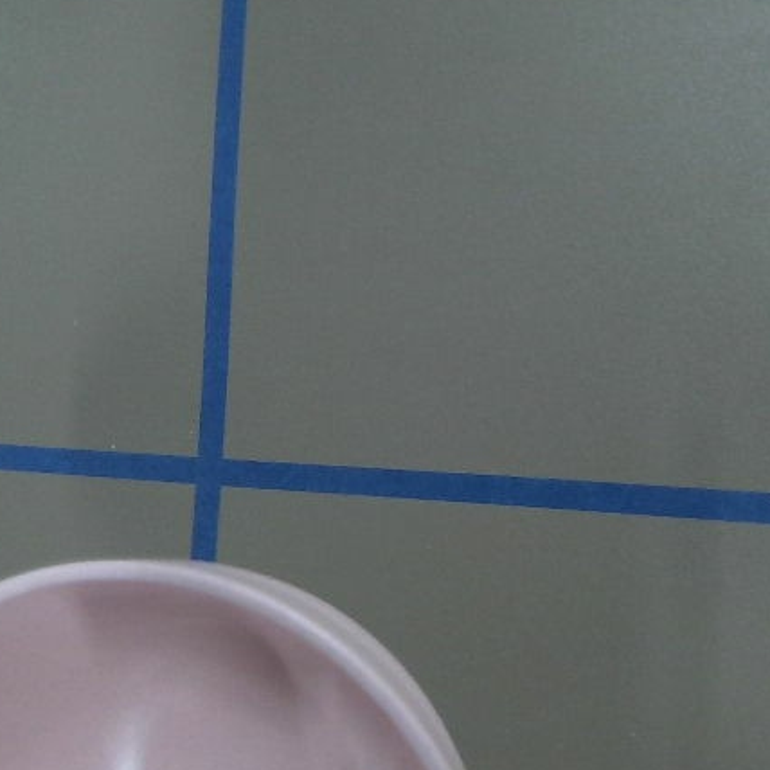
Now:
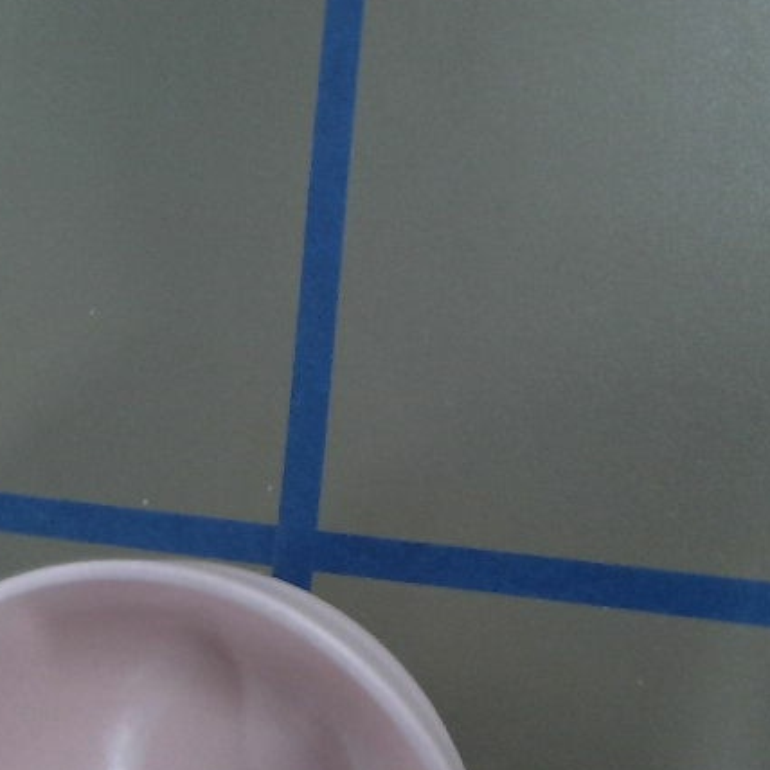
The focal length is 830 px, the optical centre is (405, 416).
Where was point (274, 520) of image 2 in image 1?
[194, 453]
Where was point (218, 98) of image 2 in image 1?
[150, 173]
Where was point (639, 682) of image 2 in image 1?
[429, 545]
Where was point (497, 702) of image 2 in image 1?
[340, 563]
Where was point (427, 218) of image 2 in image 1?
[287, 247]
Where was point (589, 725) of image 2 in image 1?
[398, 575]
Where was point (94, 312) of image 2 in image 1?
[76, 321]
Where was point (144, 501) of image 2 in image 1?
[113, 445]
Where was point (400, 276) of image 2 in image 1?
[270, 286]
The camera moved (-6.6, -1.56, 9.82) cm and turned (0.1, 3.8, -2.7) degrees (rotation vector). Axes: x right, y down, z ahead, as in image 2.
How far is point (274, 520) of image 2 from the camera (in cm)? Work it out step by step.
Same point in image 1: (194, 453)
Lens distortion: small
With the camera's turn undone = (194, 453) rotated by (-0.1, -3.8, 2.7) degrees = (133, 444)
Parallax in x = 133 - 274 = -141 px
Pixels from centre = 133 - 405 = -272 px
Depth = (focal length · move right - pixels from centre · move ahead) / parallax = (830 · (-6.6) - (-272) · 9.82) / (-141) = (-5478 - (-2671.04)) / (-141) = -2806.96 / (-141) = 19.9 cm
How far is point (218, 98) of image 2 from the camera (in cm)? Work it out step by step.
Same point in image 1: (150, 173)
Lens distortion: small
With the camera's turn undone = (150, 173) rotated by (-0.1, -3.8, 2.7) degrees = (101, 156)
Parallax in x = 101 - 218 = -117 px
Pixels from centre = 101 - 405 = -304 px
Depth = (focal length · move right - pixels from centre · move ahead) / parallax = (830 · (-6.6) - (-304) · 9.82) / (-117) = (-5478 - (-2985.28)) / (-117) = -2492.72 / (-117) = 21.3 cm
